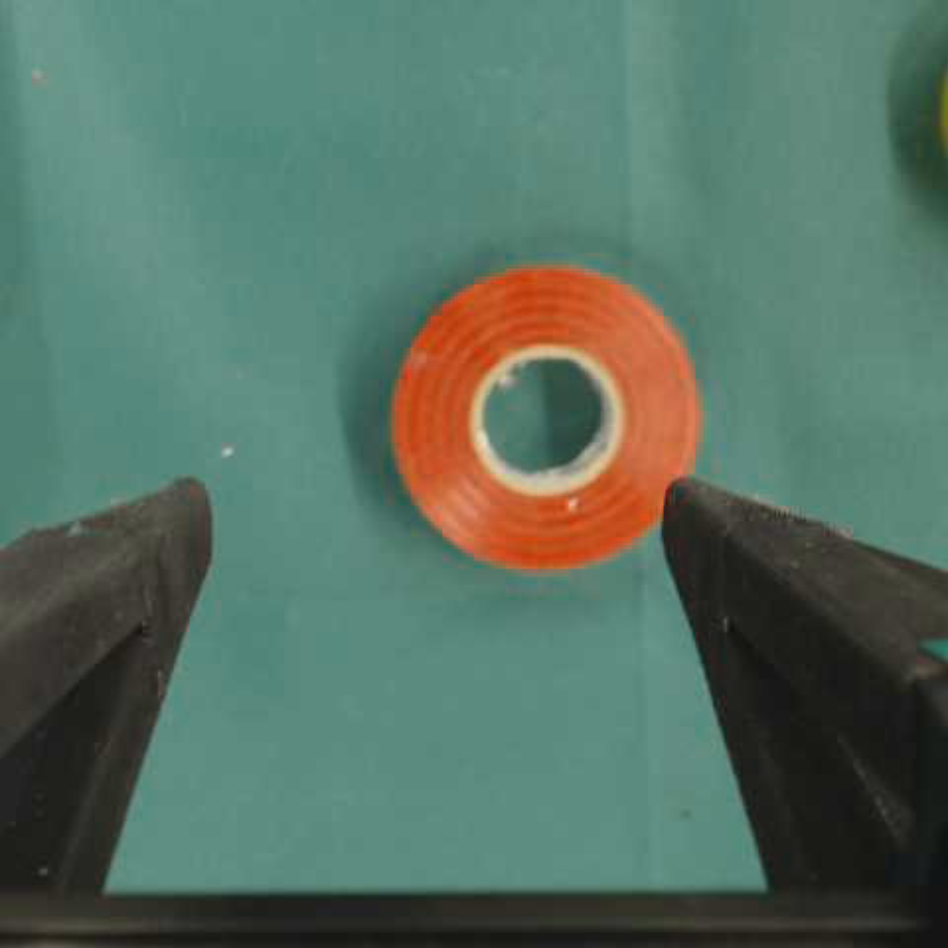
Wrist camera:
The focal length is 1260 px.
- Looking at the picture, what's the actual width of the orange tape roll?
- 7.4 cm
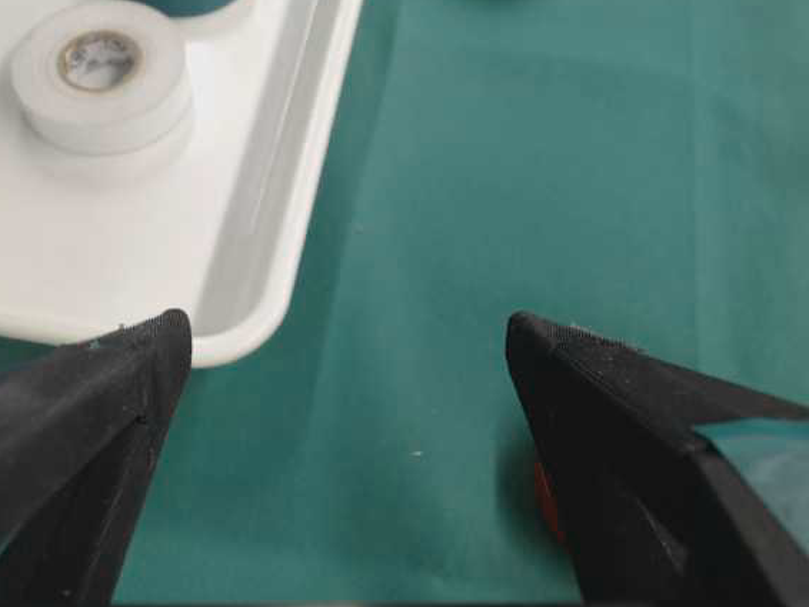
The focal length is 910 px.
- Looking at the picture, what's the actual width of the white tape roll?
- 7.3 cm
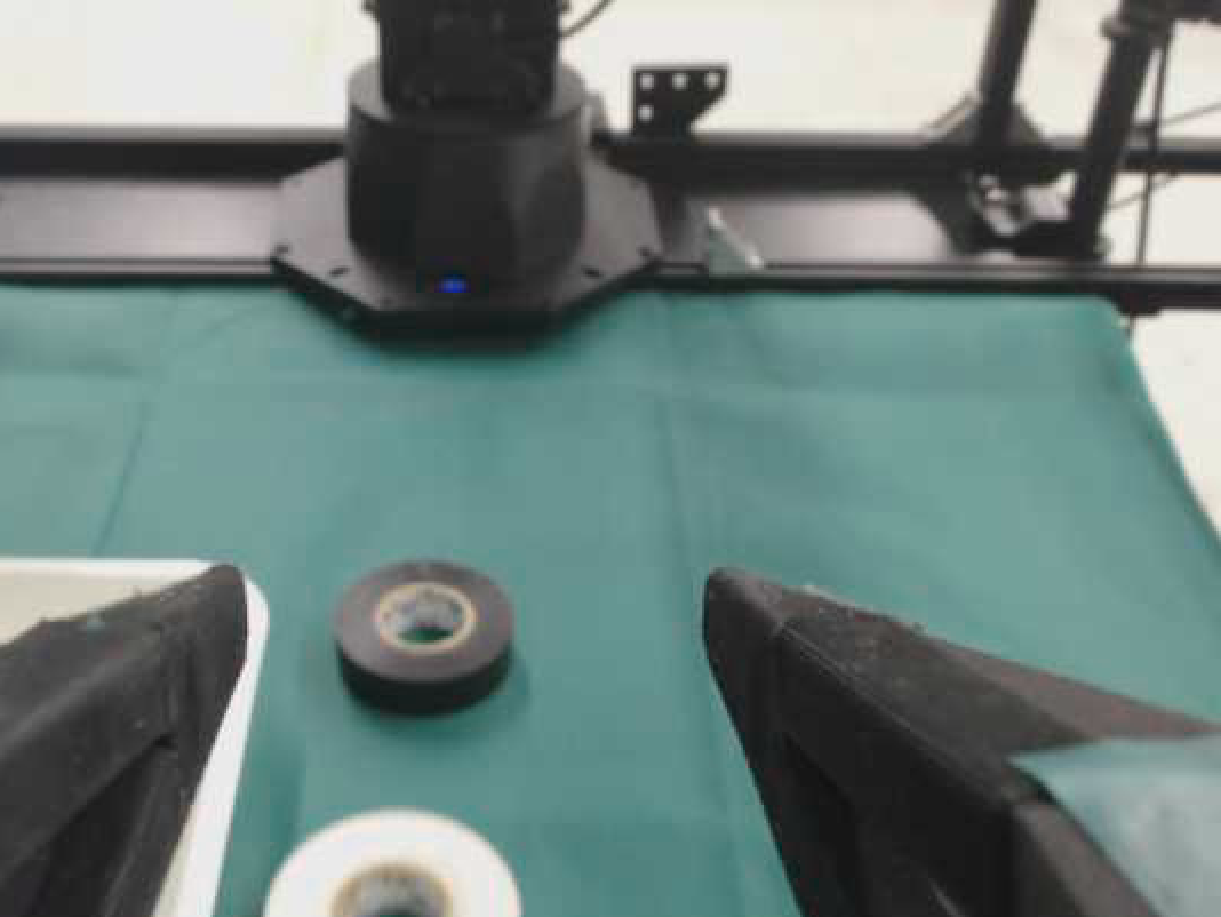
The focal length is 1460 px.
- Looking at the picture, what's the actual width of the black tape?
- 6.4 cm
